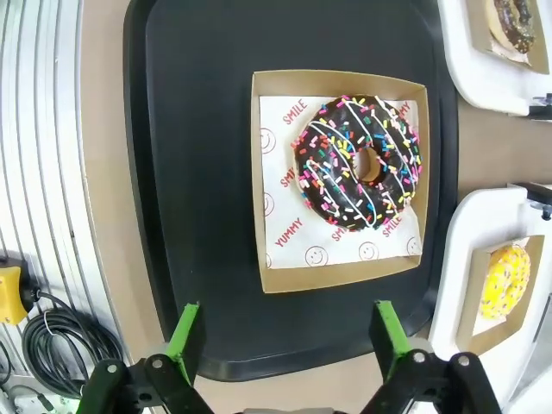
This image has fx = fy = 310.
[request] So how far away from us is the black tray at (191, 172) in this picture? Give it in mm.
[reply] The depth is 213 millimeters.
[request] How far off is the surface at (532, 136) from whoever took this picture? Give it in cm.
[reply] I'd say 28.1 centimeters.
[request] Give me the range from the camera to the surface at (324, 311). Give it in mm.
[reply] Roughly 258 millimeters.
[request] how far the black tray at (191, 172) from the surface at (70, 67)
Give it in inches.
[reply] It comes to 8.6 inches.
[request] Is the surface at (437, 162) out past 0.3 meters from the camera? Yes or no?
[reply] no
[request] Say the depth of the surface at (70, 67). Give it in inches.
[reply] 10.3 inches, roughly.
